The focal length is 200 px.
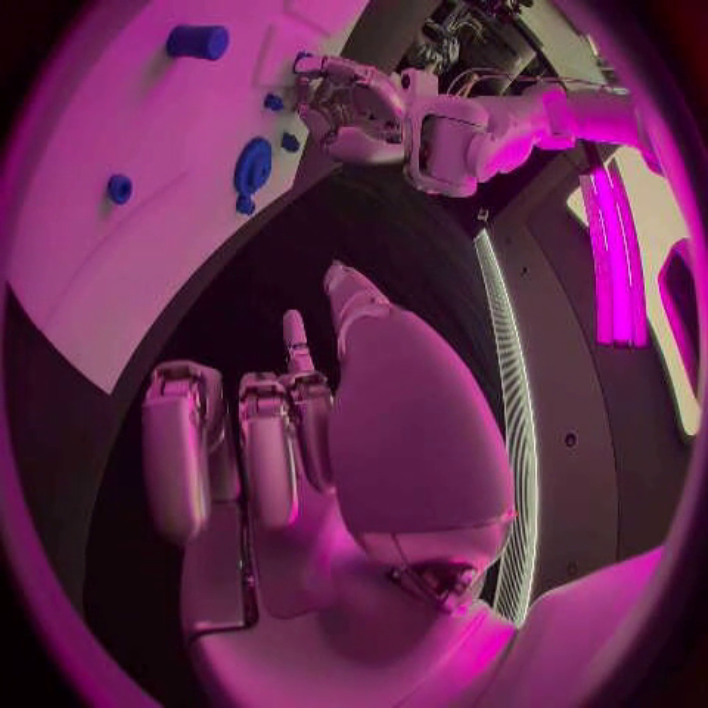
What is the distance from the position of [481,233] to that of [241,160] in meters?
2.90

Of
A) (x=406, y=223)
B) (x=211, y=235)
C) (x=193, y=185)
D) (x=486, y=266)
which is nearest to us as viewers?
(x=193, y=185)

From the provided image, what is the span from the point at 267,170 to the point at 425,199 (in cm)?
207.1

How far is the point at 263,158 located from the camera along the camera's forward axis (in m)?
0.18

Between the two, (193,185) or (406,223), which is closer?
(193,185)

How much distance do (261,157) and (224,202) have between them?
6.1 cm

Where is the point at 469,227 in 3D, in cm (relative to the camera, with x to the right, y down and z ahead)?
(163.8, -137.3, 218.2)

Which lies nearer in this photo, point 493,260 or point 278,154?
point 278,154

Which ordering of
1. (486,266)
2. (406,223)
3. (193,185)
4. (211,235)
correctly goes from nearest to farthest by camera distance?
(193,185) → (211,235) → (406,223) → (486,266)

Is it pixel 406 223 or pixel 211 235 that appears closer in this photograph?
pixel 211 235

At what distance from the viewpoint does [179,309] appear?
210 mm

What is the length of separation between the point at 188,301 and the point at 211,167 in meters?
0.15

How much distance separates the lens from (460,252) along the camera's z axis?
67.85 inches

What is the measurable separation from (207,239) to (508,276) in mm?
2248

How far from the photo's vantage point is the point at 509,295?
4.756ft

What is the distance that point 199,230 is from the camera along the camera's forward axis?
0.17 meters

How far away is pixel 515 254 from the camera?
58.33 inches

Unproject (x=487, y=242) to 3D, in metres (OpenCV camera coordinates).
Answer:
(1.703, -1.102, 1.937)

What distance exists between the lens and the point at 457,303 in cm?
134.0

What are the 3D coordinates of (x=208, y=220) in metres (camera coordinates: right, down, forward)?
(-0.158, -0.123, 0.175)

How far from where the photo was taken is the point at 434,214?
1.69 meters

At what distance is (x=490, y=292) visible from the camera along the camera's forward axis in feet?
5.54

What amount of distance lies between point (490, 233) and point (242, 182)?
9.085 feet
